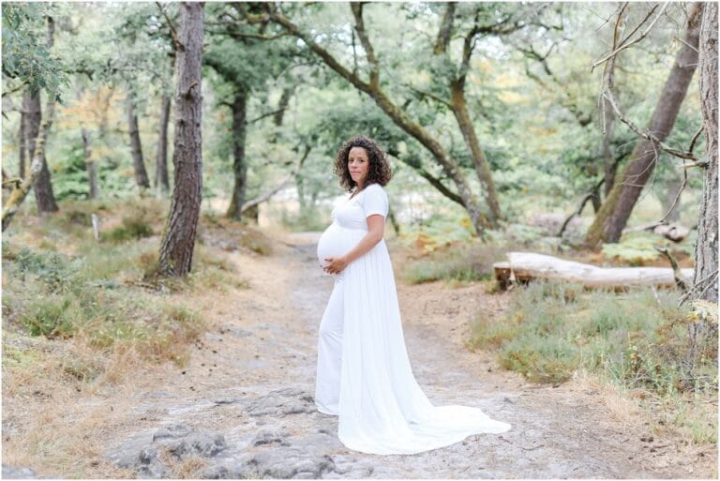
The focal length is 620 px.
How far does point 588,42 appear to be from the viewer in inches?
545

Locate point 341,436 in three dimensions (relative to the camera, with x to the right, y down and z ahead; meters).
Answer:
(-0.14, 1.47, 4.63)

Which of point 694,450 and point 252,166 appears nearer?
point 694,450

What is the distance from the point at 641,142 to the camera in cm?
1196

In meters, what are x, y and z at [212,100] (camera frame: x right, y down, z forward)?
(-4.86, -4.60, 20.30)

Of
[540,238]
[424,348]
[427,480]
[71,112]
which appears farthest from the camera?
[71,112]

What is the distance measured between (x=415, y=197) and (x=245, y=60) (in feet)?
58.5

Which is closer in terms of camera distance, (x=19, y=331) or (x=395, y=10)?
(x=19, y=331)

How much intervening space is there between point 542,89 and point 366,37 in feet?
22.1

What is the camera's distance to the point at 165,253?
992 centimetres

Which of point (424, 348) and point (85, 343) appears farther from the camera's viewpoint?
point (424, 348)

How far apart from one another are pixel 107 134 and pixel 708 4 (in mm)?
20439

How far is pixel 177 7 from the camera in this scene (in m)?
13.2

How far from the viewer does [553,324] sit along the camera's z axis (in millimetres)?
7598

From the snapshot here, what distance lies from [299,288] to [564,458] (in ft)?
30.2

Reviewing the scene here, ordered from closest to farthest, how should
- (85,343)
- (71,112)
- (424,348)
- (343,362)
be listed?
(343,362), (85,343), (424,348), (71,112)

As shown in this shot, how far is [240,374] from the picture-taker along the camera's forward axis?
7129 mm

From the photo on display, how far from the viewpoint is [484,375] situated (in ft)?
23.5

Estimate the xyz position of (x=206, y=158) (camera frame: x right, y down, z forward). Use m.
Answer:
(-5.18, -2.76, 20.86)

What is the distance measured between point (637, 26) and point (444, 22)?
9137 millimetres

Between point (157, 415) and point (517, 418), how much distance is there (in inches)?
119

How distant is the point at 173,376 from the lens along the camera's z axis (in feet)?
21.7

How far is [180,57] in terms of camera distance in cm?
957
